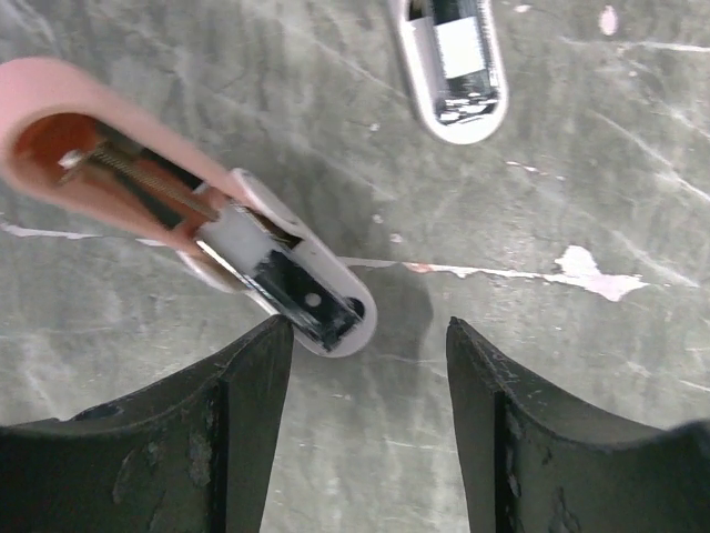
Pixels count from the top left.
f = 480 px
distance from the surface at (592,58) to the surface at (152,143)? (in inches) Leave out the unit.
5.3
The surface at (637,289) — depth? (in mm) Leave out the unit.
165
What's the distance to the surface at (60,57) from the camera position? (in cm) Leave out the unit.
14.6
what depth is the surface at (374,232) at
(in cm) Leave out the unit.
15.8
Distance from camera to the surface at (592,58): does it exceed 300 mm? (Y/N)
N.
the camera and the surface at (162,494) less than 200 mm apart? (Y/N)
Y.
